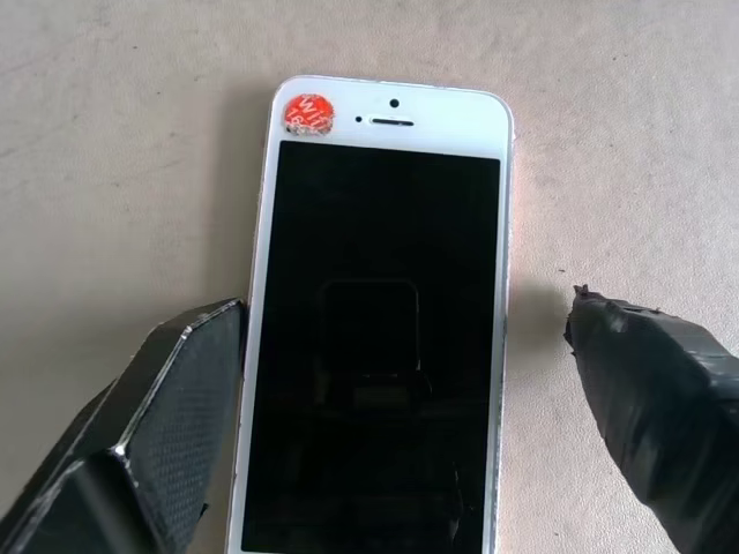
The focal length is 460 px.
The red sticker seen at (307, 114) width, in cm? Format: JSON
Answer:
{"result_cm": 1.2}
